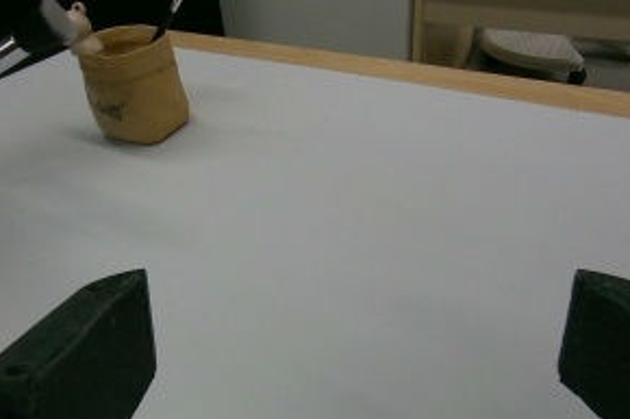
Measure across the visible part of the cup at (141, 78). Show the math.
Real size ≈ 7.6 cm
Edges: (87, 94), (177, 68)
Size in pixels = √((177 − 87)² + (94 − 68)²) = 94 px
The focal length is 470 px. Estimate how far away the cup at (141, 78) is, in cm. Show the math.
Distance from the camera = focal length × real size / size in pixels = 470 × 7.6 / 94 = 38.0 cm
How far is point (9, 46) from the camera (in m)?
0.281
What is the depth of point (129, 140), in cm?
40.1
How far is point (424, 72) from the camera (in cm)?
50.5
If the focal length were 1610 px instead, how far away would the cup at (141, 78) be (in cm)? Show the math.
Distance from the camera = focal length × real size / size in pixels = 1610 × 7.6 / 94 = 130.2 cm
